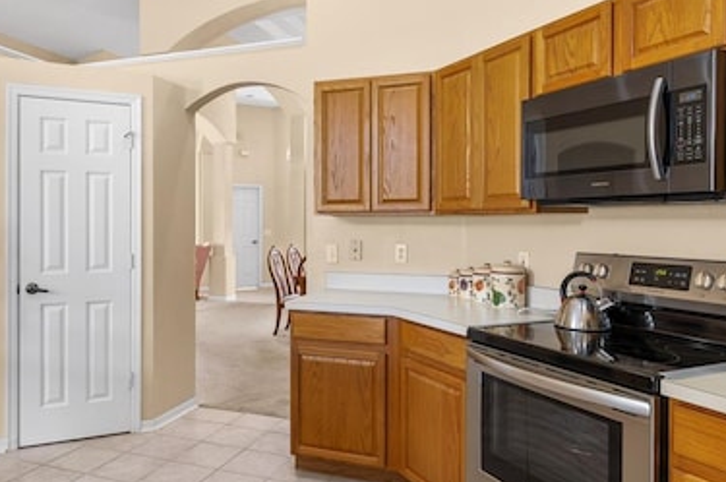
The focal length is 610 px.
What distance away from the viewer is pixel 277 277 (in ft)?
24.3

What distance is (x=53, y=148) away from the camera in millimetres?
3511

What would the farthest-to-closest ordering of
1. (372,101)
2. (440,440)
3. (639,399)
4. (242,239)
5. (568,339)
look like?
1. (242,239)
2. (372,101)
3. (440,440)
4. (568,339)
5. (639,399)

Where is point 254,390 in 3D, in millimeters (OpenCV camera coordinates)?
(-874, 1185, 4868)

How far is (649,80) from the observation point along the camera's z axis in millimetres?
2115

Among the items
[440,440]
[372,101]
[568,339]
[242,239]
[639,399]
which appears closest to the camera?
[639,399]

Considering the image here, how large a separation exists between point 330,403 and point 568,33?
2018mm

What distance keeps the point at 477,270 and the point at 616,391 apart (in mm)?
1475

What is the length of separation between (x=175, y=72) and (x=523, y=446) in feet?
10.7

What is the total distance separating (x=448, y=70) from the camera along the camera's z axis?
3180 millimetres

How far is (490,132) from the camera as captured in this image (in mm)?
2907

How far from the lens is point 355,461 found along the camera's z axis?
308 centimetres

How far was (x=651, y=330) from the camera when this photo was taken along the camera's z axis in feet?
7.73

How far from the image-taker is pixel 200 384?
501cm

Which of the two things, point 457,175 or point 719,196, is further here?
point 457,175

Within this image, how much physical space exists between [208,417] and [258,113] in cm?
852

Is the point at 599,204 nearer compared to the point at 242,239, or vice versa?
the point at 599,204

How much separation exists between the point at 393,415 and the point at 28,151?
254 cm

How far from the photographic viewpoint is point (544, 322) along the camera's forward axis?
2560 mm

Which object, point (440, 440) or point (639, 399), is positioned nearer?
point (639, 399)

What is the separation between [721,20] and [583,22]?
560mm

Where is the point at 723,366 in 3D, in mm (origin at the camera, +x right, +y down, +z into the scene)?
(1020, 357, 1844)

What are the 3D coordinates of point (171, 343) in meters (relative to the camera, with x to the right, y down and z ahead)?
(-1.29, 0.68, 4.03)
